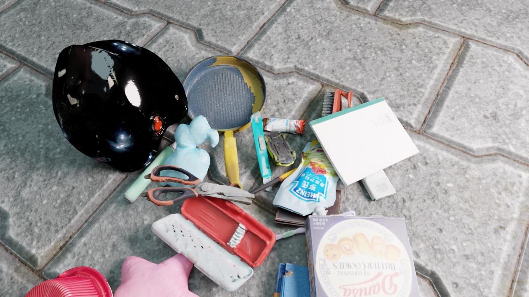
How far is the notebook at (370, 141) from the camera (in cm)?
79.3
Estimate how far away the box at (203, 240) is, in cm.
70.5
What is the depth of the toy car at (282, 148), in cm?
81.8
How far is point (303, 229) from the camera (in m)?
0.723
